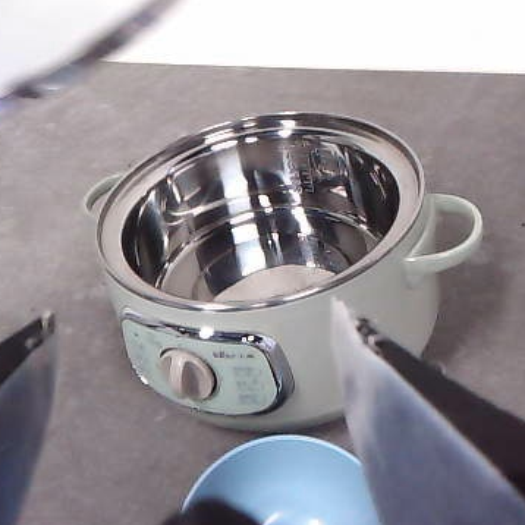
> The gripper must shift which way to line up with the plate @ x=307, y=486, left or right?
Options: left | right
right
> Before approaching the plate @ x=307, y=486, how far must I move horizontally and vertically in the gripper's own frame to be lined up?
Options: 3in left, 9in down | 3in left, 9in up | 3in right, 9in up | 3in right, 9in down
3in right, 9in down
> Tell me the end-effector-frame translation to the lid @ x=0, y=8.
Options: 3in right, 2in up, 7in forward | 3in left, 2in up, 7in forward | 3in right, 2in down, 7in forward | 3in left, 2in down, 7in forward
3in left, 2in up, 7in forward
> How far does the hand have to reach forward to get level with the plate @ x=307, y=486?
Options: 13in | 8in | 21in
8in
